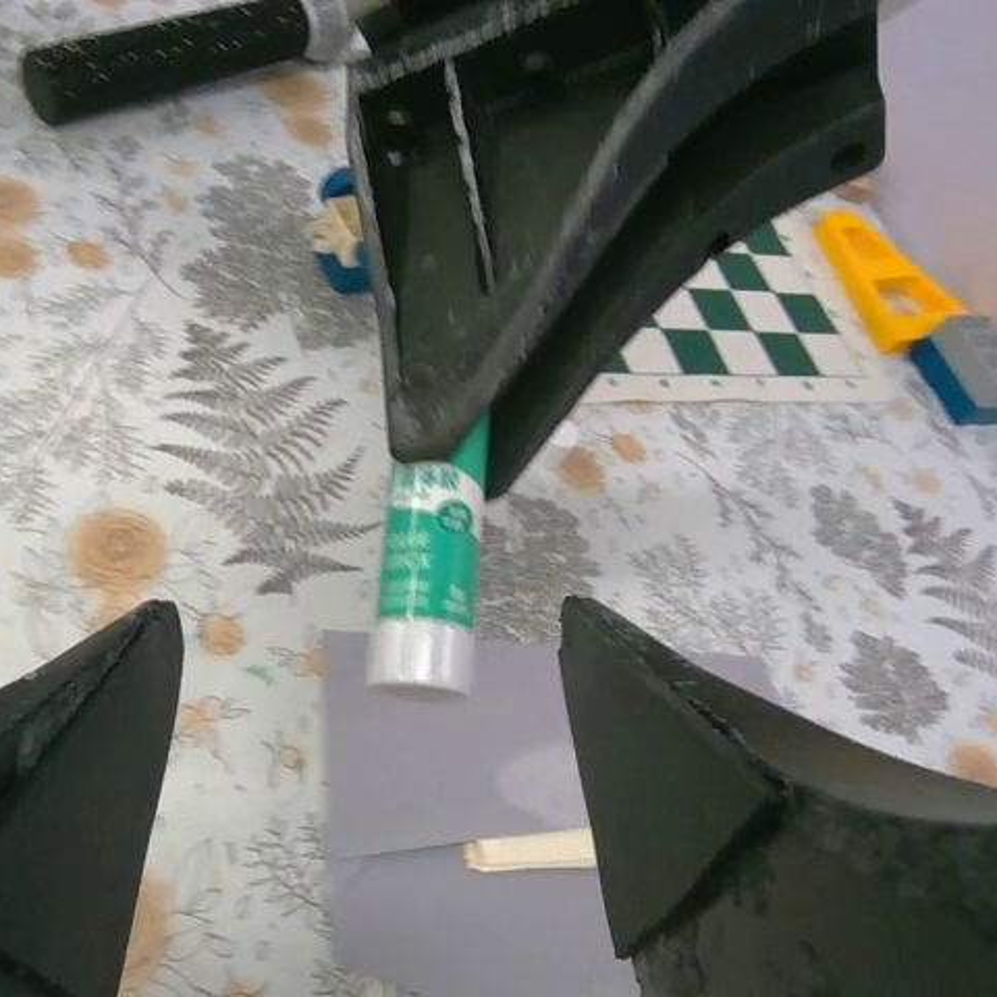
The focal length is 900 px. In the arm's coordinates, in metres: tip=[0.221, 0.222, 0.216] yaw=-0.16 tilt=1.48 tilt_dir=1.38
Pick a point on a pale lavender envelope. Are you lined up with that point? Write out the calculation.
Pale lavender envelope: at (451, 773)
Where the gripper would land if lowered vertically: (216, 888)
Offset right in the image ≈ 0.090 m
Offset up in the image ≈ 0.048 m
Image right, in the arm's axes = (cos(yaw), sin(yaw)) = (cos(-0.16), sin(-0.16)) = (0.987, -0.159)
Image up, in the arm's axes = (-sin(yaw), cos(yaw)) = (0.159, 0.987)
Move = offset right × image right + offset up × image up = 0.090 × (0.987, -0.159) + 0.048 × (0.159, 0.987) = (0.096, 0.033) m
Goal = tip + move = (0.221, 0.222) + (0.096, 0.033) = (0.317, 0.255) m
Length of the move = √(0.096² + 0.033²) = 0.102 m
Lined up (within 0.02 m)? 0.102 ≥ 0.02, so no
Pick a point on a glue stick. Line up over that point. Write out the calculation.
Glue stick: at (420, 642)
Where the gripper would land if lowered vertically: (216, 888)
Offset right in the image ≈ 0.012 m
Offset up in the image ≈ 0.002 m
Image right, in the arm's axes = (cos(yaw), sin(yaw)) = (cos(-0.16), sin(-0.16)) = (0.987, -0.159)
Image up, in the arm's axes = (-sin(yaw), cos(yaw)) = (0.159, 0.987)
Move = offset right × image right + offset up × image up = 0.012 × (0.987, -0.159) + 0.002 × (0.159, 0.987) = (0.012, 0.000) m
Goal = tip + move = (0.221, 0.222) + (0.012, 0.000) = (0.233, 0.222) m
Length of the move = √(0.012² + 0.000²) = 0.012 m
Lined up to begin with (within 0.02 m)? 0.012 < 0.02, so yes
